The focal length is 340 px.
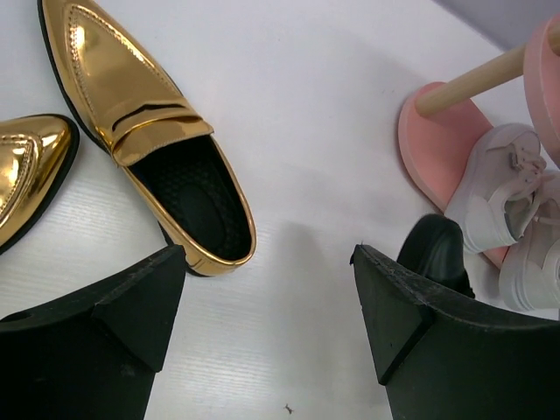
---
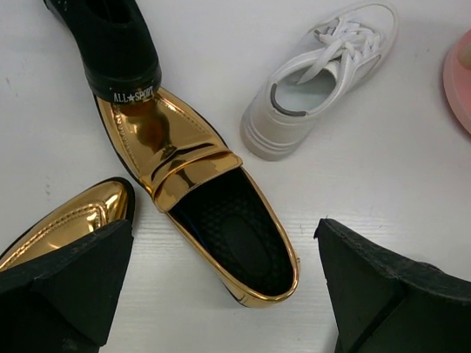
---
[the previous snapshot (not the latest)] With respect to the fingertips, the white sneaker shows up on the right side of the frame.
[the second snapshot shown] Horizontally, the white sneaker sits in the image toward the right.
